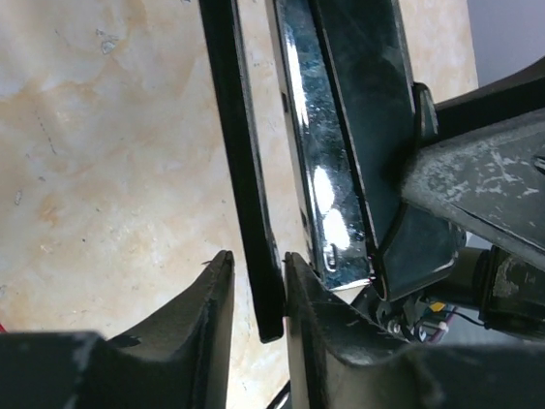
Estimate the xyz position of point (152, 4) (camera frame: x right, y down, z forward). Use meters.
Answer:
(-0.065, -0.108, 0.223)

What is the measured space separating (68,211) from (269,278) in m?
0.126

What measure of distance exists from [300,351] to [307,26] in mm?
84

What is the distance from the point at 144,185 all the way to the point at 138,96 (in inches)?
1.89

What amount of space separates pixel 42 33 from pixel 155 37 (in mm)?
59

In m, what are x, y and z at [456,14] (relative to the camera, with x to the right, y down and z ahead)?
(0.210, -0.218, 0.484)

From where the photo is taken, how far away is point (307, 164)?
4.51 inches

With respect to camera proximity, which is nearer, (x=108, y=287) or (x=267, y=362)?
(x=108, y=287)

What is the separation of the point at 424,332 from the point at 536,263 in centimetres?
39.5

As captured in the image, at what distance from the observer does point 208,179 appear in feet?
0.846

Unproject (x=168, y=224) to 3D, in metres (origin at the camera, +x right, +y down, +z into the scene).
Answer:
(-0.060, 0.012, 0.241)

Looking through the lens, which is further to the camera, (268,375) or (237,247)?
(268,375)

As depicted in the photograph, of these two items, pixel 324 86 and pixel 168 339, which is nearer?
pixel 168 339

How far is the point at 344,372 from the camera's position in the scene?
5.8cm

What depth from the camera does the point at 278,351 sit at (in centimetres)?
31.5

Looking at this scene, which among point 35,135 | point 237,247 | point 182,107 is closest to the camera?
point 35,135

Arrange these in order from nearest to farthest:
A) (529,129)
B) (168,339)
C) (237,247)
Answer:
1. (168,339)
2. (529,129)
3. (237,247)

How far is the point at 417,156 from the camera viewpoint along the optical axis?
0.356 feet

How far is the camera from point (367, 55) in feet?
0.355

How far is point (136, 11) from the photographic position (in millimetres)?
218

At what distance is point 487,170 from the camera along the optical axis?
110mm

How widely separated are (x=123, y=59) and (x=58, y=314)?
133mm

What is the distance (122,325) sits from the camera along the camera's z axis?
22.4 centimetres
